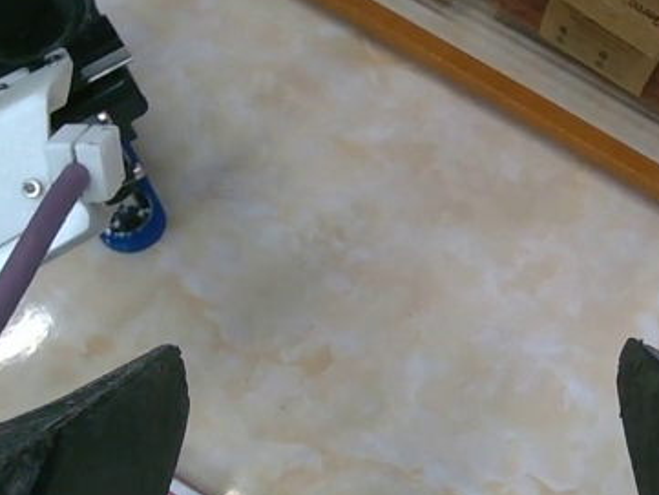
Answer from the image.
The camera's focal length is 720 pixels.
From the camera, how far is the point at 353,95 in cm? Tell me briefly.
Approximately 45.3 centimeters.
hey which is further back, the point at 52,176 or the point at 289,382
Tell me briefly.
The point at 289,382 is further away.
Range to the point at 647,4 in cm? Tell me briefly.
Maybe 39.2 centimeters.
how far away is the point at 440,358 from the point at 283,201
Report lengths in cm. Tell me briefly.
12.8 centimeters or so.
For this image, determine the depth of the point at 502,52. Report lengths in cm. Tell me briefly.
About 45.6 centimeters.
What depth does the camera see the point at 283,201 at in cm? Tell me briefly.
It's about 42.2 centimeters away.
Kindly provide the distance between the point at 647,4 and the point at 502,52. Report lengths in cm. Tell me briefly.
Roughly 9.5 centimeters in a straight line.
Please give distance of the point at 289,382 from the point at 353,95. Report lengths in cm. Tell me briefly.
Approximately 18.6 centimeters.
